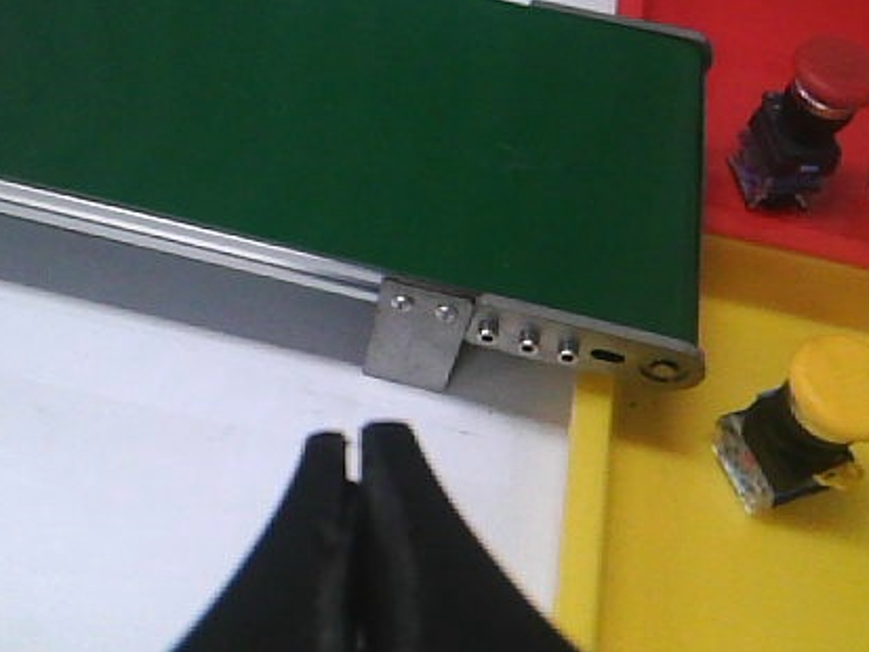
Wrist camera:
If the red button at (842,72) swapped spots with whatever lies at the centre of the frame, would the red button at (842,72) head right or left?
left

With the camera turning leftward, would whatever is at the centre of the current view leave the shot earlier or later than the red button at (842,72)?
later

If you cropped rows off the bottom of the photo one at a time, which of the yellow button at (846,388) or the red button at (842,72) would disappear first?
the yellow button

